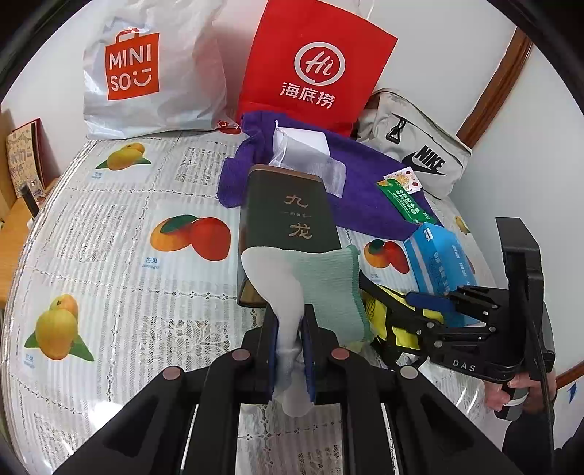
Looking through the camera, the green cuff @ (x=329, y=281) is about 0.15 m away.
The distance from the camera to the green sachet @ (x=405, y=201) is 0.36 m.
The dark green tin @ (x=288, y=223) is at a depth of 0.17 m.
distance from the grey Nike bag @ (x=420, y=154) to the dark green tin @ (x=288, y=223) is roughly 0.42 m
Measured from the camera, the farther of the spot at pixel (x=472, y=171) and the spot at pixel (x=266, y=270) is the spot at pixel (x=472, y=171).
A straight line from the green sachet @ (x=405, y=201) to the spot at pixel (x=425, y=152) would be 0.17 m long.
